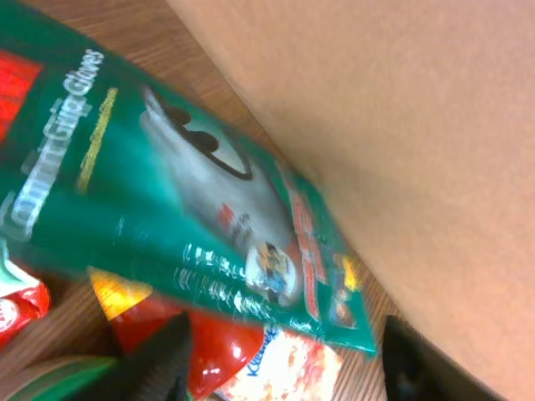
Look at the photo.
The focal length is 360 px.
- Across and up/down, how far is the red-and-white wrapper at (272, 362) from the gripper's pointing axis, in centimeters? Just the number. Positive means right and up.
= (-0.8, -10.4)
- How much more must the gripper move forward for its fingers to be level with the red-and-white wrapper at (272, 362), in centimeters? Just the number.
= 8.1
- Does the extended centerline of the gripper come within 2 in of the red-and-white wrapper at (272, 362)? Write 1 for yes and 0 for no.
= 0
